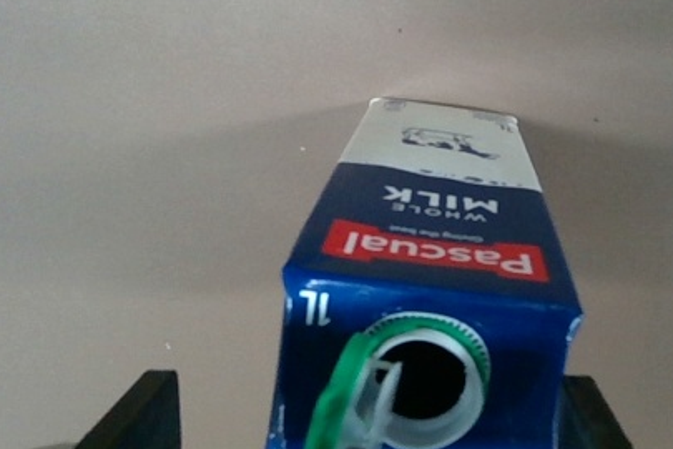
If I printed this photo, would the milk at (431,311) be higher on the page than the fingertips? Yes.
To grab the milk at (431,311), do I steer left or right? Right.
